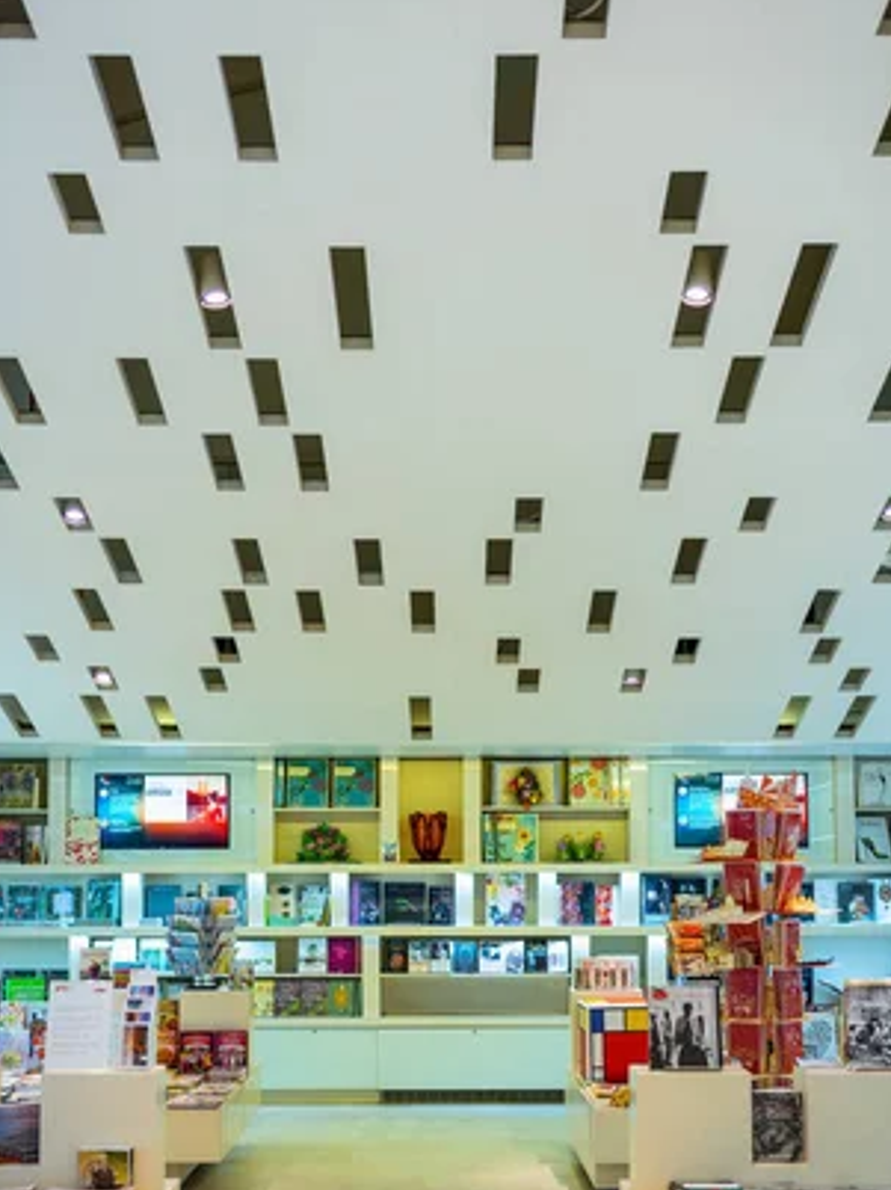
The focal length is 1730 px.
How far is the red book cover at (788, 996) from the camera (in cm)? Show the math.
Edge pixels: (787, 967), (790, 1020)
True size ≈ 22.4 cm
Size in pixels = √((790 - 787)² + (1020 - 967)²) = 53 px
Depth = focal length · true size / size in pixels = 1730 · 22.4 / 53 = 731.2 cm
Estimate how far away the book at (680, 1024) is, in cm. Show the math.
Edge pixels: (687, 980), (687, 1069)
True size ≈ 31.7 cm
Size in pixels = 1069 - 980 = 89 px
Depth = focal length · true size / size in pixels = 1730 · 31.7 / 89 = 616.2 cm
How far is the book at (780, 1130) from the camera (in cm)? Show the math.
Edge pixels: (777, 1086), (777, 1164)
True size ≈ 27.5 cm
Size in pixels = 1164 - 1086 = 78 px
Depth = focal length · true size / size in pixels = 1730 · 27.5 / 78 = 609.9 cm
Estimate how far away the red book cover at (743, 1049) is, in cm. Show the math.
Edge pixels: (754, 1021), (754, 1078)
True size ≈ 23.9 cm
Size in pixels = 1078 - 1021 = 57 px
Depth = focal length · true size / size in pixels = 1730 · 23.9 / 57 = 725.4 cm
